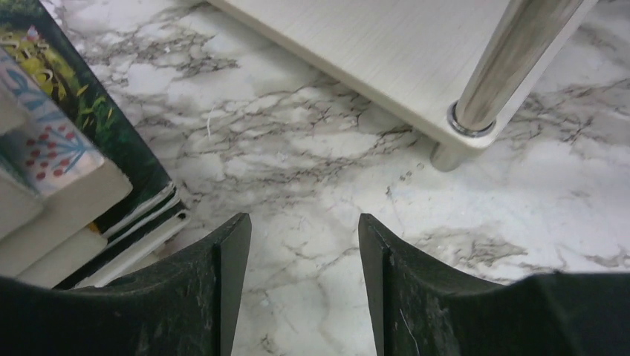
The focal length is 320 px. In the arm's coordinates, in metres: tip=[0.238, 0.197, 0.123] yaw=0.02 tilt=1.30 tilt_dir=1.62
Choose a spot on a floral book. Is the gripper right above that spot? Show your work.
Floral book: at (33, 40)
Where the gripper would land: (325, 261)
Offset right in the picture ~ -0.165 m
Offset up in the picture ~ 0.116 m
Picture right, in the arm's axes = (cos(yaw), sin(yaw)) = (cos(0.02), sin(0.02)) = (1.000, 0.020)
Picture up, in the arm's axes = (-sin(yaw), cos(yaw)) = (-0.020, 1.000)
Move = offset right * picture right + offset up * picture up = -0.165 * (1.000, 0.020) + 0.116 * (-0.020, 1.000) = (-0.167, 0.113) m
Target = tip + move = (0.238, 0.197) + (-0.167, 0.113) = (0.071, 0.310) m
Distance to move = sqrt((-0.167)**2 + 0.113**2) = 0.202 m
Lined up (within 0.02 m)? 0.202 >= 0.02, so no
